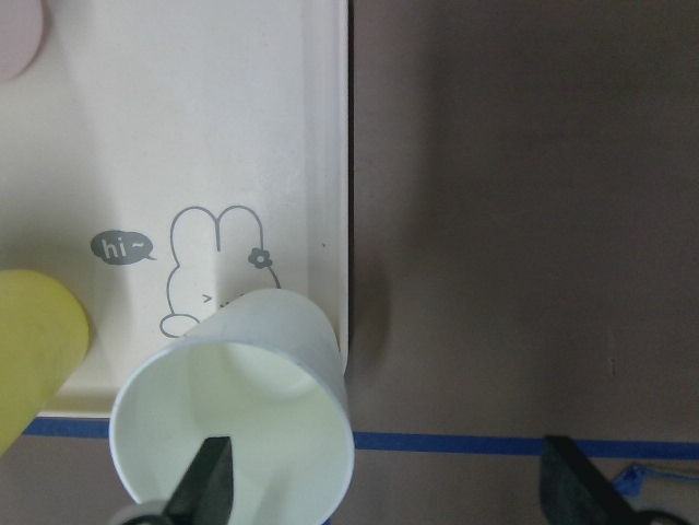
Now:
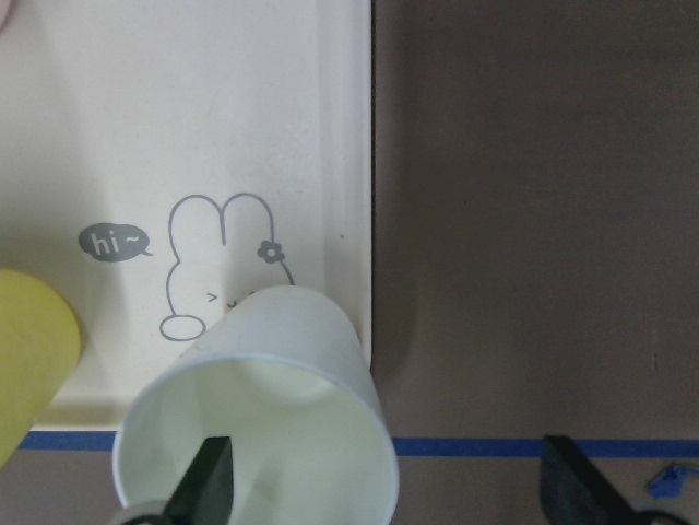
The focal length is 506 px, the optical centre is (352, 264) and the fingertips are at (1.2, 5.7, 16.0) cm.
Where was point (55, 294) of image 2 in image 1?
[68, 293]
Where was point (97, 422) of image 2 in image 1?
[99, 410]
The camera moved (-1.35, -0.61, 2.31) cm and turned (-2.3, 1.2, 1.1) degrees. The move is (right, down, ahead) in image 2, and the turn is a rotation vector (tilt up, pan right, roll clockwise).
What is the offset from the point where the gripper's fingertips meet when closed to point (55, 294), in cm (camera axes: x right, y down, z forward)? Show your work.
Match in image 1: (68, 293)
Lens distortion: small, but the point shifts too little to triangulate reliably
Depth by eye ≈ 20.7 cm
Right of the camera = (x − centre x) × depth / focal length = (55 − 352) × 20.7 / 506 = -12.1 cm
Down from the camera = (y − centre y) × depth / focal length = (294 − 264) × 20.7 / 506 = 1.2 cm
Offset = (right, down, depth) − fingertips = (-12.1, 1.2, 20.7) − (1.2, 5.7, 16.0) = (-13.3, -4.5, 4.7) cm
Between the fingers? no
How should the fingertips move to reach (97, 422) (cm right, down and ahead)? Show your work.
Match in image 1: (99, 410)
Lens distortion: small
With the camera's turn undone = (99, 410) rotated by (2.3, -1.2, -1.1) degrees = (91, 395)
Disparity in y = 395 − 422 = -27 px
Pixels from centre = 395 − 264 = 131 px
Depth = (focal length × move down − pixels from centre × move ahead) / disparity = (506 × (-0.61) − 131 × 2.31) / (-27) = (-308.66 − 302.61) / (-27) = -611.27 / (-27) = 22.6 cm
Right of the camera = (x − centre x) × depth / focal length = (97 − 352) × 22.6 / 506 = -11.4 cm
Down from the camera = (y − centre y) × depth / focal length = (422 − 264) × 22.6 / 506 = 7.1 cm
Offset = (right, down, depth) − fingertips = (-11.4, 7.1, 22.6) − (1.2, 5.7, 16.0) = (-12.6, 1.4, 6.6) cm
Between the fingers? no
